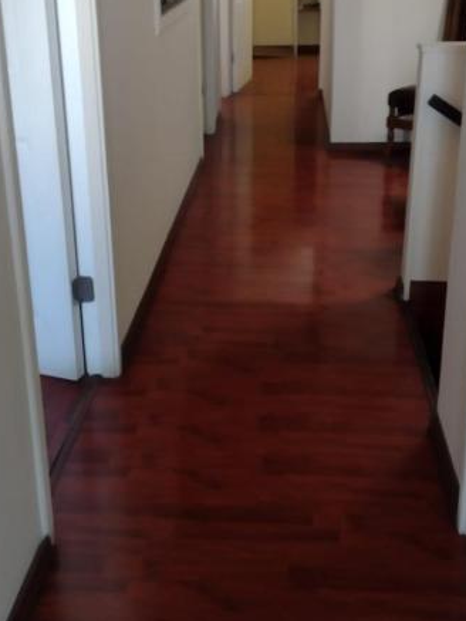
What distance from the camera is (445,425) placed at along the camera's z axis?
7.20 feet

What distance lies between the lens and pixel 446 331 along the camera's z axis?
216 centimetres

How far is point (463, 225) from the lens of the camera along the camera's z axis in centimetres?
194

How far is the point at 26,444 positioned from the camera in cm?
175

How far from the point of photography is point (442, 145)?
9.20 feet

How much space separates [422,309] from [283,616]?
152cm

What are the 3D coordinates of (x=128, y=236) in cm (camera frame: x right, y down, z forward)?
(-36, -25, 274)

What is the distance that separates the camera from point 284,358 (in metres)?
2.76

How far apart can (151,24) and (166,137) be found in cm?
60

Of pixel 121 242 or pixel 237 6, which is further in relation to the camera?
pixel 237 6

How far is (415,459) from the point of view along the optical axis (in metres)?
2.25

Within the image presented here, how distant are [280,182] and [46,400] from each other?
240cm

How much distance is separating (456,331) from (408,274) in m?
1.04

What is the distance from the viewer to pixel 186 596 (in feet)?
6.01

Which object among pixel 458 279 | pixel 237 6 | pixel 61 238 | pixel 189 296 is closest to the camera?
pixel 458 279

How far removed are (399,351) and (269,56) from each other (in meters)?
6.43

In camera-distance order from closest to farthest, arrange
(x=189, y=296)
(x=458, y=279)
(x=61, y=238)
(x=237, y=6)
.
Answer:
(x=458, y=279) → (x=61, y=238) → (x=189, y=296) → (x=237, y=6)

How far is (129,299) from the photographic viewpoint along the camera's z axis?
2.80 m

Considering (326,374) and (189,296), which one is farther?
(189,296)

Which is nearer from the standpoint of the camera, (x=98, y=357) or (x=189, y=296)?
(x=98, y=357)

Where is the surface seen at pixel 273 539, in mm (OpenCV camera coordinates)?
(95, 536, 1986)

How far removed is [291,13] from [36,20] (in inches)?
272

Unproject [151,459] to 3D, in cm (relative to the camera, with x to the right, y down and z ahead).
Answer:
(-22, 40, 226)
